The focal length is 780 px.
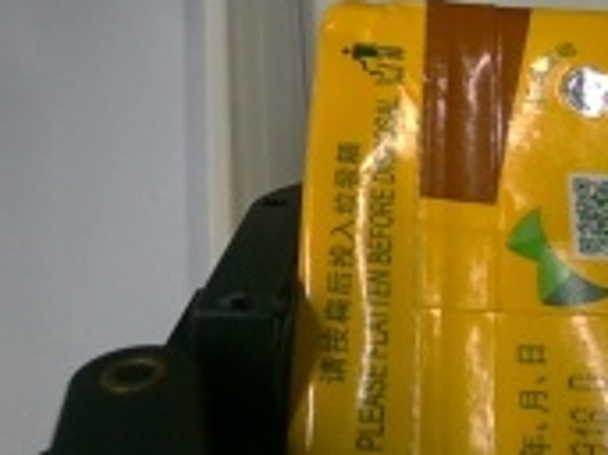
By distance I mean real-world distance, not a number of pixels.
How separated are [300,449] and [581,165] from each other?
40 mm

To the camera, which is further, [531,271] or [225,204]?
[225,204]

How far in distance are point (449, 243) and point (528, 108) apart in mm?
17

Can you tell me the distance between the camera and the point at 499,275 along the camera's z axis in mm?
76

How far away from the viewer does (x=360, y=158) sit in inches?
3.15

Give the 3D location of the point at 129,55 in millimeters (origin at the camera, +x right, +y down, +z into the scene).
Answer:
(-47, -47, 217)

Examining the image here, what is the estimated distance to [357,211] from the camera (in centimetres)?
7.9

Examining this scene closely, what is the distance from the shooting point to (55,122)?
21.5 centimetres

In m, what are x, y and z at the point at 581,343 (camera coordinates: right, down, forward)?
(0.027, 0.011, 0.073)

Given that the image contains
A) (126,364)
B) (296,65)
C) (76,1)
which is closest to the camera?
(126,364)

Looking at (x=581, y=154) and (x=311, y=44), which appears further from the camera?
(x=311, y=44)

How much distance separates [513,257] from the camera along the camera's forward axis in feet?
0.249

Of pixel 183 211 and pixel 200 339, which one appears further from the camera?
pixel 183 211

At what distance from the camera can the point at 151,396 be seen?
2.64 inches

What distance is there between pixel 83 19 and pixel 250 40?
0.205ft

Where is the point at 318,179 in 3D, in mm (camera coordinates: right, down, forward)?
(2, -5, 81)

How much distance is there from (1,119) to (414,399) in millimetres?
176

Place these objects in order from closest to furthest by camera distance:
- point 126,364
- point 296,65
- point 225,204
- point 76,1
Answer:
point 126,364 → point 225,204 → point 296,65 → point 76,1

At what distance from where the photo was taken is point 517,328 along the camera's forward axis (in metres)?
0.074

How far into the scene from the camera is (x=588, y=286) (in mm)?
74

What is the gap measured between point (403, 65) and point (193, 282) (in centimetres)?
12.8

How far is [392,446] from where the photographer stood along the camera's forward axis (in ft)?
0.239
